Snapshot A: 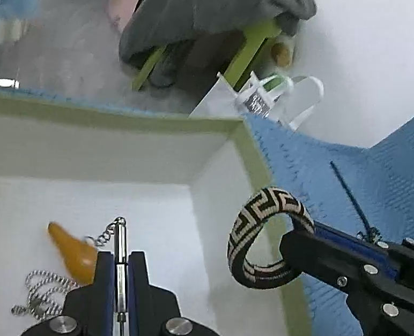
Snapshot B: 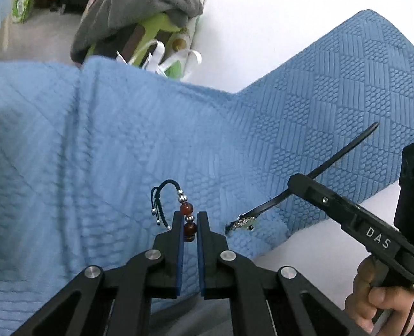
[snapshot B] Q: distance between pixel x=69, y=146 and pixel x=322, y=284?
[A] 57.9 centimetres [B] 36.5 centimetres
A
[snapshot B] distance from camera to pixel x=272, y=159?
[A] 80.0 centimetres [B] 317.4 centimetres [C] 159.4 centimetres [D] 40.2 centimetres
D
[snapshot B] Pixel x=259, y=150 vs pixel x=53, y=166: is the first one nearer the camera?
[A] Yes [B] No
B
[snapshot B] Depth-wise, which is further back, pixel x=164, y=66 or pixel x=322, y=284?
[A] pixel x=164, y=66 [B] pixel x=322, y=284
A
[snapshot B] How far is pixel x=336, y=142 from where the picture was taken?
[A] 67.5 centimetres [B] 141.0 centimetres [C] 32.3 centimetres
C
